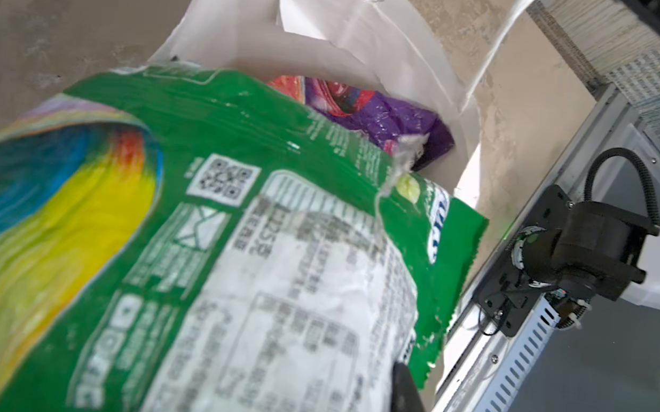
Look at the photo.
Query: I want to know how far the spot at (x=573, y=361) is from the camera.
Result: Approx. 45.3 cm
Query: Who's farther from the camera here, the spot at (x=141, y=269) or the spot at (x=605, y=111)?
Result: The spot at (x=605, y=111)
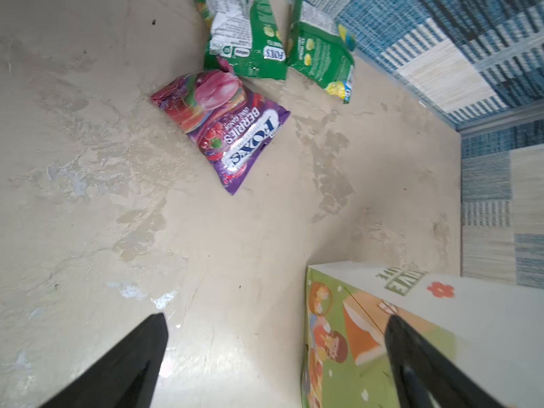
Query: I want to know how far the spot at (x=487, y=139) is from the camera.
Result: Approx. 66.9 cm
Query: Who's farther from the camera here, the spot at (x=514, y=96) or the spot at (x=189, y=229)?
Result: The spot at (x=514, y=96)
